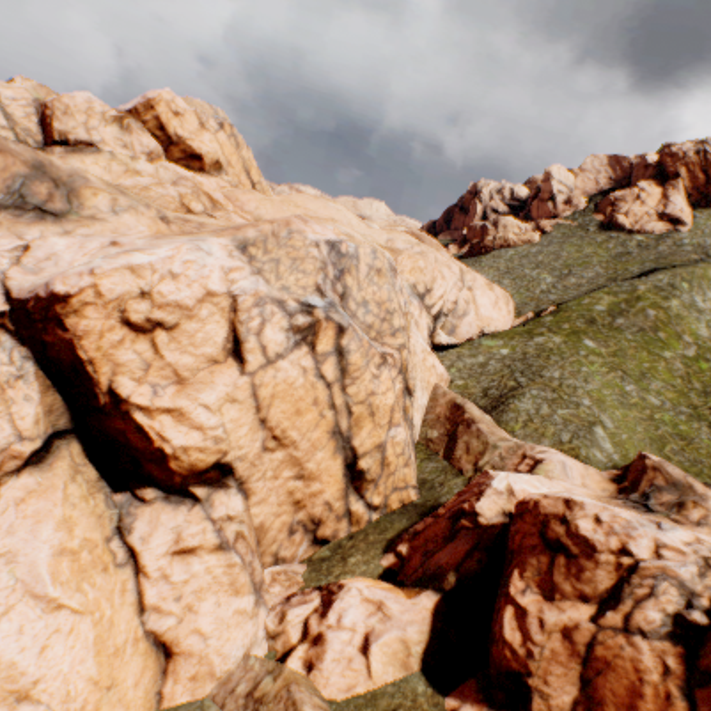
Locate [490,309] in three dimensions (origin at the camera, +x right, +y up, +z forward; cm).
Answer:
(1294, 421, 5326)

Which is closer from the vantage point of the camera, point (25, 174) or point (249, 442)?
point (249, 442)

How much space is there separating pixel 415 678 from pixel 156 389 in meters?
14.4

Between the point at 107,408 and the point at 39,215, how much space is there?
12.6 meters

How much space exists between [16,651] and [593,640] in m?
17.4

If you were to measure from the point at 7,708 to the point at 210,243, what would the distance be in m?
18.0

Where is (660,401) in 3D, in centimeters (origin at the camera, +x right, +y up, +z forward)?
(2299, -354, 4077)

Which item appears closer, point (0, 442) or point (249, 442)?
point (0, 442)

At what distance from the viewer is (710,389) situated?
42.9 metres

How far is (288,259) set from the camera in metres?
27.0

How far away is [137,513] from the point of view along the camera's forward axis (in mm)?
22358

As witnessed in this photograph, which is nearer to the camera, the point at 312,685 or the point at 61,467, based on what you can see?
the point at 312,685

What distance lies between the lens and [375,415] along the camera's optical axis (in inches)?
1121

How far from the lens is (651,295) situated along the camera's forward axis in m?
53.3

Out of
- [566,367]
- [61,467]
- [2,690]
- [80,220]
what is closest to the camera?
[2,690]

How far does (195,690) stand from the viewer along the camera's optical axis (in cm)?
1968

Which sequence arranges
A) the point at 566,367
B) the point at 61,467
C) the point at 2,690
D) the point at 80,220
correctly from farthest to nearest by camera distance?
the point at 566,367, the point at 80,220, the point at 61,467, the point at 2,690

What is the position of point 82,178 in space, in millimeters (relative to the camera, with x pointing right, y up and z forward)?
(-14059, 9095, 31465)

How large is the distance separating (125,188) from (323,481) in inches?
828

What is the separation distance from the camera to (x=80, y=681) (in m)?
17.5

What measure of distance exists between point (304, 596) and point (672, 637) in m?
13.8

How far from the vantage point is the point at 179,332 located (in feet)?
74.8

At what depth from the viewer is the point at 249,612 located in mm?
21426
